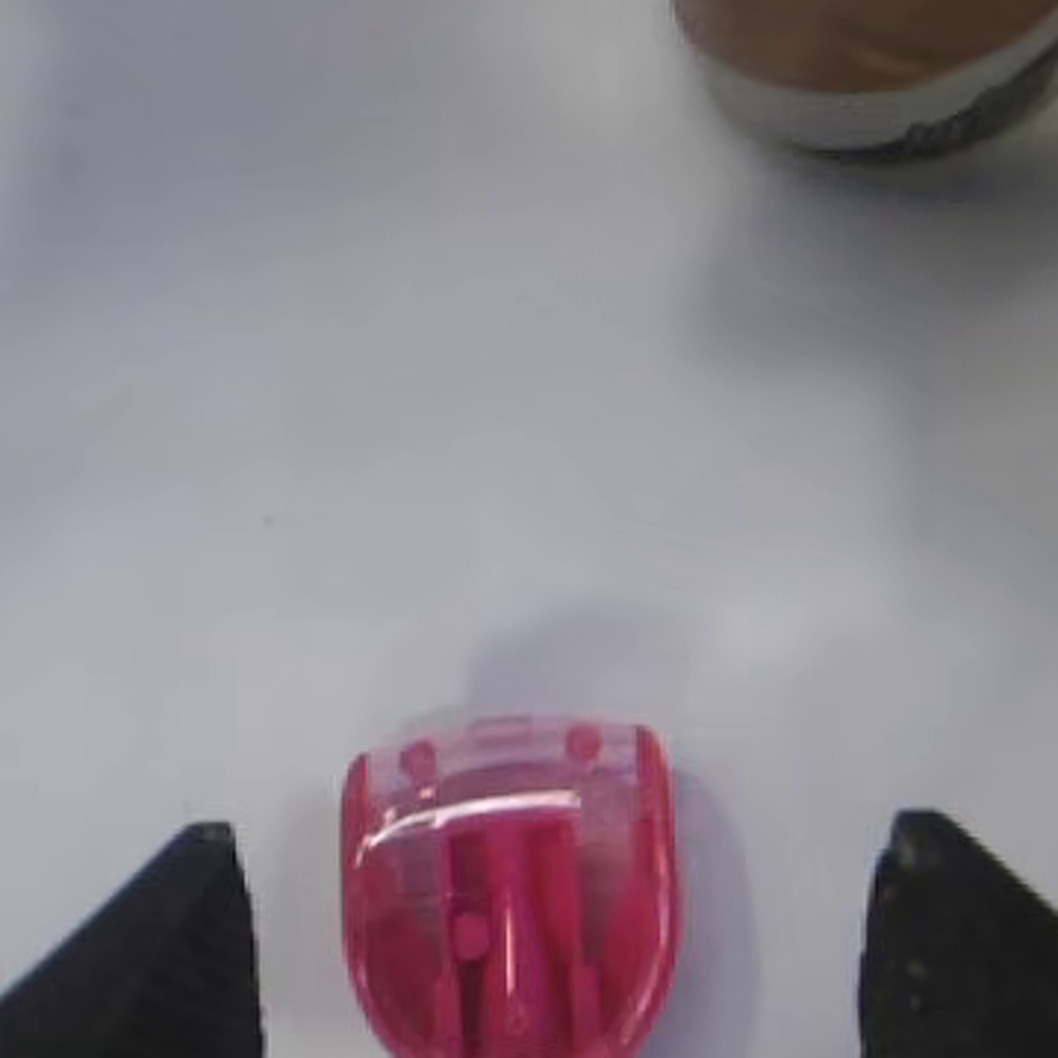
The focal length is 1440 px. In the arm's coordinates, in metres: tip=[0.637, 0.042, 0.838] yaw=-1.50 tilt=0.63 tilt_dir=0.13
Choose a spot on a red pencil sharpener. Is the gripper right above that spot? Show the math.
Red pencil sharpener: pixel (508, 844)
Where the gripper would land: (556, 858)
Offset right in the picture: about -0.005 m
Offset up in the picture: about 0.002 m
Picture right, in the arm's axes = (cos(yaw), sin(yaw)) = (cos(-1.50), sin(-1.50)) = (0.071, -0.997)
Picture up, in the arm's axes = (-sin(yaw), cos(yaw)) = (0.997, 0.071)
Move = offset right * picture right + offset up * picture up = -0.005 * (0.071, -0.997) + 0.002 * (0.997, 0.071) = (0.002, 0.005) m
Goal = tip + move = (0.637, 0.042) + (0.002, 0.005) = (0.639, 0.047) m
Length of the move = sqrt(0.002^2 + 0.005^2) = 0.005 m
Lined up (within 0.02 m)? 0.005 < 0.02, so yes
